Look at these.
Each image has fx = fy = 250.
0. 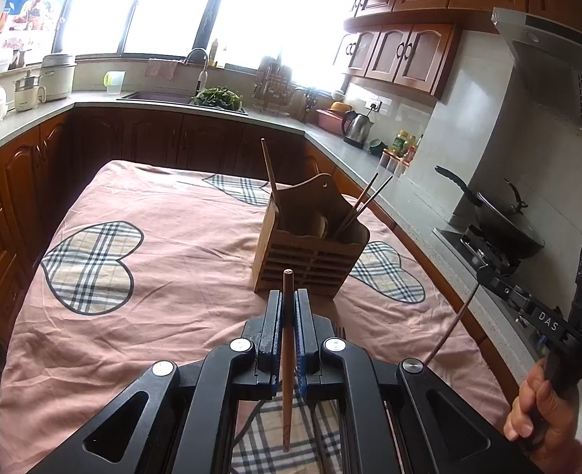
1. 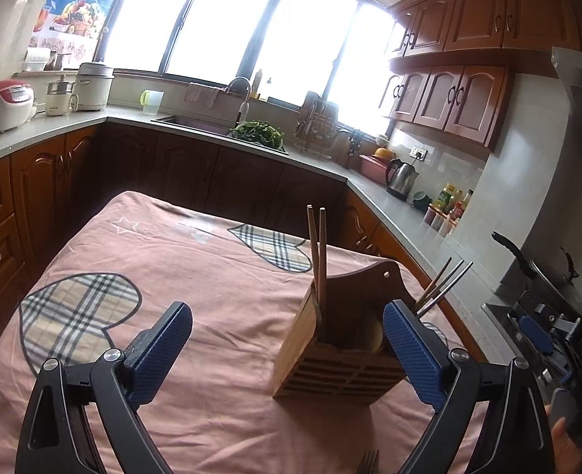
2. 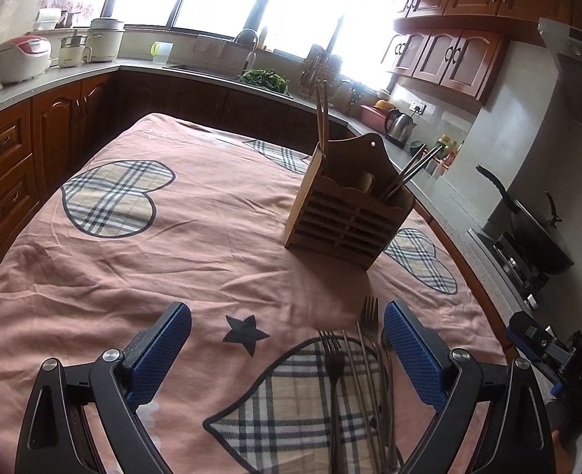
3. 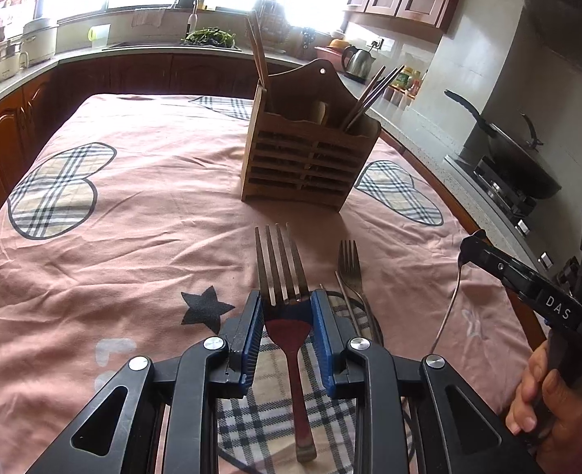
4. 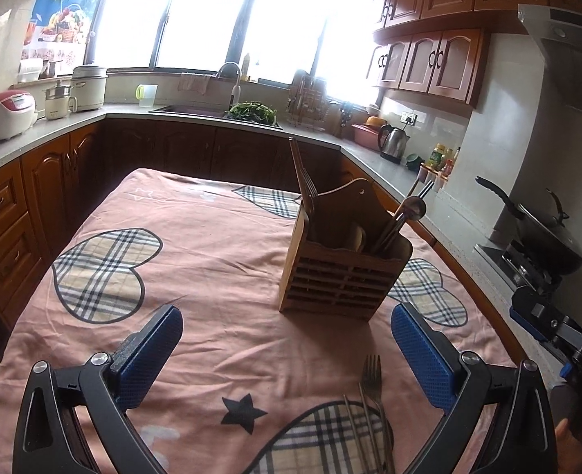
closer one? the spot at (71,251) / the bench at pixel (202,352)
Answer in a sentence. I'd say the bench at pixel (202,352).
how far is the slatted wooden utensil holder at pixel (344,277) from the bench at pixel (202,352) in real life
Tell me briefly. Approximately 193 millimetres.
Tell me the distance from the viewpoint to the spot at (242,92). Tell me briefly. Close to 1604 millimetres.
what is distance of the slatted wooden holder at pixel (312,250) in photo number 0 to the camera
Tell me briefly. 357 millimetres, roughly.
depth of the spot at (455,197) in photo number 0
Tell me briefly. Estimated at 848 millimetres.
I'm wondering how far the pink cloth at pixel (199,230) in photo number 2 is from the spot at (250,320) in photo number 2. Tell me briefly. Roughly 138 millimetres.
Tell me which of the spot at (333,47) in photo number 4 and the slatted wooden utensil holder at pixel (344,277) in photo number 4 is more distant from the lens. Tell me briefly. The spot at (333,47) in photo number 4, by depth.
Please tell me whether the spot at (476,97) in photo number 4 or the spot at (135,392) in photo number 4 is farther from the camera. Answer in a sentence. The spot at (476,97) in photo number 4 is deeper.
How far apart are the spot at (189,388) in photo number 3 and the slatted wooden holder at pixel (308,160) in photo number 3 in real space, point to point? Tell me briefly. About 269 millimetres apart.
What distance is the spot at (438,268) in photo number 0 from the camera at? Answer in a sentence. I'd say 585 millimetres.
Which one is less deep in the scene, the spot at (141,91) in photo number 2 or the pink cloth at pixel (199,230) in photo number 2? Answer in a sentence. The pink cloth at pixel (199,230) in photo number 2 is in front.
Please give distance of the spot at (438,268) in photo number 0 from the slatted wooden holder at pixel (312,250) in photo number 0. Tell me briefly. Looks like 433 millimetres.
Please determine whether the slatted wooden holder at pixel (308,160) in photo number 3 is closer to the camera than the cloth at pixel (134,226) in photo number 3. no
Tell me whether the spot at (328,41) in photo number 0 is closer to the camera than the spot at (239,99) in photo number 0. no
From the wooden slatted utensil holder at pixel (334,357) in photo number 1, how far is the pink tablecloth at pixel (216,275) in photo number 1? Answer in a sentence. My estimate is 259 millimetres.
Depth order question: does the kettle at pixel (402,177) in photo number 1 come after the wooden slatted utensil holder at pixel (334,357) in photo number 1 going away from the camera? yes
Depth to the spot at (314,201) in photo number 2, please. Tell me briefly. Roughly 318 millimetres from the viewpoint.
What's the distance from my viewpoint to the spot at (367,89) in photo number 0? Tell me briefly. Around 1744 millimetres.
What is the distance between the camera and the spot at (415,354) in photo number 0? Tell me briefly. 356 millimetres.
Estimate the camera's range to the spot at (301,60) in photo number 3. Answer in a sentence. I'd say 1425 millimetres.
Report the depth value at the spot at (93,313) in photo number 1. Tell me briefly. Looks like 243 millimetres.
